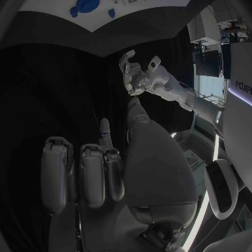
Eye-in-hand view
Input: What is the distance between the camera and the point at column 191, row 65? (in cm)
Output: The point at column 191, row 65 sits about 98.0 cm away.
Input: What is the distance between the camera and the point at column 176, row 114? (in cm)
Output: The point at column 176, row 114 sits about 133.3 cm away.
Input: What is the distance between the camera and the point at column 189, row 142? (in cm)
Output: The point at column 189, row 142 sits about 271.7 cm away.
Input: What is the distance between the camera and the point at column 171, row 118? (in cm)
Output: The point at column 171, row 118 sits about 135.2 cm away.
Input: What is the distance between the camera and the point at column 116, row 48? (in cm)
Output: The point at column 116, row 48 sits about 58.9 cm away.
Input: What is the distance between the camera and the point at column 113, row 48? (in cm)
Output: The point at column 113, row 48 sits about 58.5 cm away.
